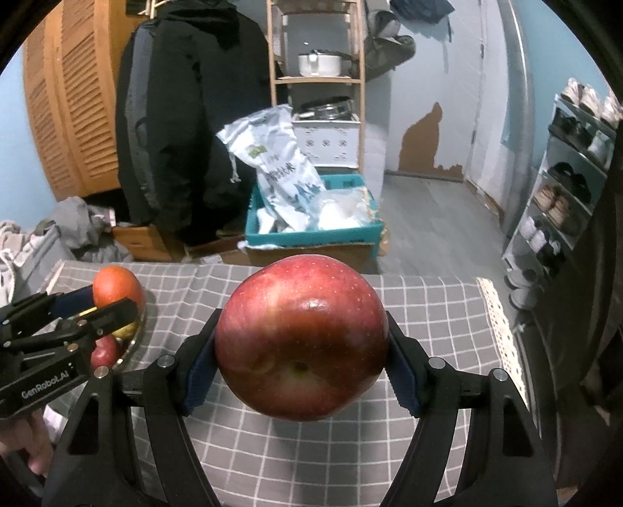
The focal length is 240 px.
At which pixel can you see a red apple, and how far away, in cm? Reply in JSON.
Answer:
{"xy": [302, 337], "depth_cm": 7.6}

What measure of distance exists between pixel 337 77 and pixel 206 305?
74.2 cm

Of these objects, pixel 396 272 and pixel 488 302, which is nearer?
pixel 488 302

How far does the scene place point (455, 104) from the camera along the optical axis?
3.823 feet

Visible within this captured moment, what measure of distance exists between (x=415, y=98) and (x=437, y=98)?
16.4 cm

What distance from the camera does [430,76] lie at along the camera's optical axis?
3.535 feet

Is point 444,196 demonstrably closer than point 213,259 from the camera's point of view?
No

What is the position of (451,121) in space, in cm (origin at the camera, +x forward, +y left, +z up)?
(126.3, -105.5, 91.6)

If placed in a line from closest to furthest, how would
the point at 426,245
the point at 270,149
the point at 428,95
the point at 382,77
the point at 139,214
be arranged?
the point at 270,149 → the point at 139,214 → the point at 382,77 → the point at 426,245 → the point at 428,95

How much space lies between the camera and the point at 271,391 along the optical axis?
0.08 metres

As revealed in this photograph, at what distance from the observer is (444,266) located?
94.4cm

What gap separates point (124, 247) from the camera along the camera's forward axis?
948 mm

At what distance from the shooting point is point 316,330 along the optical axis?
7.6cm

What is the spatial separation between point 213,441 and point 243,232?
82.9cm

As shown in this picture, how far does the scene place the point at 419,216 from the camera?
1227 mm

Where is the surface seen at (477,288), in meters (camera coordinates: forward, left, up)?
(0.371, -0.342, -0.070)

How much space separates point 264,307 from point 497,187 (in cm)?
184.6

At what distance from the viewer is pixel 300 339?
7.6 centimetres
